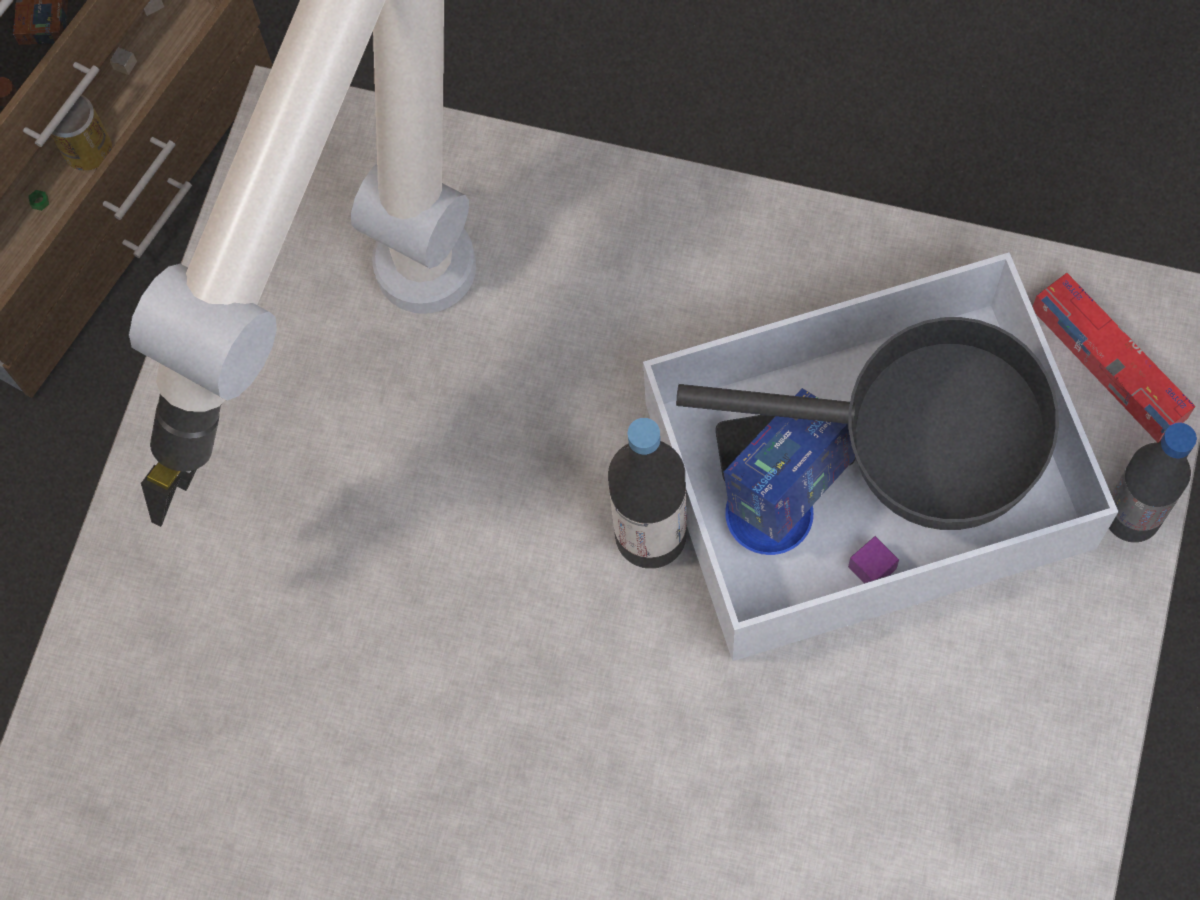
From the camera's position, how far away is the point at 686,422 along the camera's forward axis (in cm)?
222.8

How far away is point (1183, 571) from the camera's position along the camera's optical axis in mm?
2956

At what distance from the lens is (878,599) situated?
208.3 centimetres

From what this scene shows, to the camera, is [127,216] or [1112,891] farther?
[127,216]

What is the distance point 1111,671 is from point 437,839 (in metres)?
0.708

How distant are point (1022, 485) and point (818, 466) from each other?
206mm

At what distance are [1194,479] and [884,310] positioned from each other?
1015 millimetres

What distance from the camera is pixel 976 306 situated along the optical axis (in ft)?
7.380

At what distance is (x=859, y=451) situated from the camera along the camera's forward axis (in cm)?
210.5

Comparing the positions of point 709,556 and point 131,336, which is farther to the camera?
point 709,556

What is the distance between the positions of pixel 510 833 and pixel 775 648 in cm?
33.2

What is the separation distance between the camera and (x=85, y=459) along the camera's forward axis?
10.142ft

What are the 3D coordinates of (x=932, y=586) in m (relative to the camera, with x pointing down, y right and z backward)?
(0.139, 0.338, -2.100)

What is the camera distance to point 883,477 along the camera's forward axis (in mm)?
2098

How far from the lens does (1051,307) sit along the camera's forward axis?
2218 millimetres

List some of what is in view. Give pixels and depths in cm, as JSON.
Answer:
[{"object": "block", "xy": [873, 561], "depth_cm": 212.7}]

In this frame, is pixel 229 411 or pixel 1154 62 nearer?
pixel 229 411

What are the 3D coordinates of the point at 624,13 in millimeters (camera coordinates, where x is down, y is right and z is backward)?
(-702, 39, -3321)
